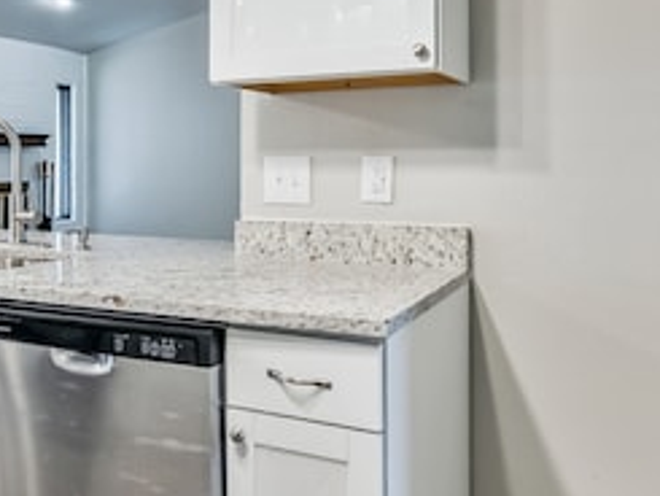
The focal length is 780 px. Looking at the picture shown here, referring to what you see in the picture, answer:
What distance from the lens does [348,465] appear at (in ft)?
4.54

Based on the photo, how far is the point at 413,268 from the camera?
6.40 ft

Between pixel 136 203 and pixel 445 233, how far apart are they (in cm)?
678

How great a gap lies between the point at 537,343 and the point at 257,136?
893 mm

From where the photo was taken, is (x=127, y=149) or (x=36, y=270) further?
(x=127, y=149)

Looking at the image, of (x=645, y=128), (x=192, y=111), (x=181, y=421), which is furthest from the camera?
(x=192, y=111)

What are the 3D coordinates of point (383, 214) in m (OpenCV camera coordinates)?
(0.13, -0.09, 2.03)

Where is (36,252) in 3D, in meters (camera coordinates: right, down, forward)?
(-0.89, 0.01, 2.28)

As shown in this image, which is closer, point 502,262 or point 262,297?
point 262,297

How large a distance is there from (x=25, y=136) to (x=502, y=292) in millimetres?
6327

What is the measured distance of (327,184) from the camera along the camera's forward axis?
208 cm

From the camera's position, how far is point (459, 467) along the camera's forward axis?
1875 millimetres

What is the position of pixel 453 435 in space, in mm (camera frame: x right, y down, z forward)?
(262, 405, 1819)

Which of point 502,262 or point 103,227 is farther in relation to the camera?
point 103,227

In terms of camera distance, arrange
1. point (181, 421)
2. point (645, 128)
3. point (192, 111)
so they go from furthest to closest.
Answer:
point (192, 111), point (645, 128), point (181, 421)

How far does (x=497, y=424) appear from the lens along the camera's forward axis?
1.96 m

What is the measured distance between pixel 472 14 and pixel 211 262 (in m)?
0.90

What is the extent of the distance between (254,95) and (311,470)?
1119 mm

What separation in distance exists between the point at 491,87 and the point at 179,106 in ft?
21.1

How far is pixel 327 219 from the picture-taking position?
208 centimetres

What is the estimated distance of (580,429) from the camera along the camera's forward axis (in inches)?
74.8

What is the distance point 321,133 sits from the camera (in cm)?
208

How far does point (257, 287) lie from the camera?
1.63 metres
